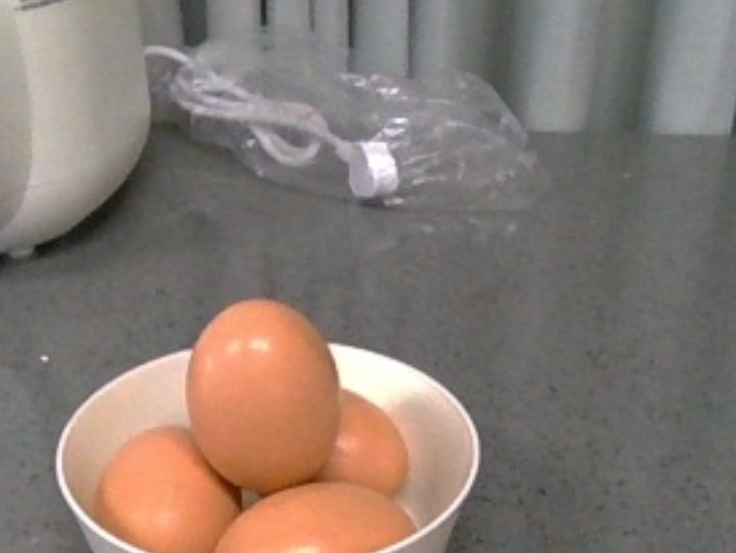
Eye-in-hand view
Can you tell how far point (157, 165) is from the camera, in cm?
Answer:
It's roughly 66.1 cm from the lens.
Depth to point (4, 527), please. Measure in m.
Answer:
Close to 0.332 m.
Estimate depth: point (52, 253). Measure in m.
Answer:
I'd estimate 0.531 m.
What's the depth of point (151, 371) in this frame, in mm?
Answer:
332 mm, roughly.
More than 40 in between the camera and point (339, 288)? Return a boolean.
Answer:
False
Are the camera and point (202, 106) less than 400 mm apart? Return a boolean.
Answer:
False
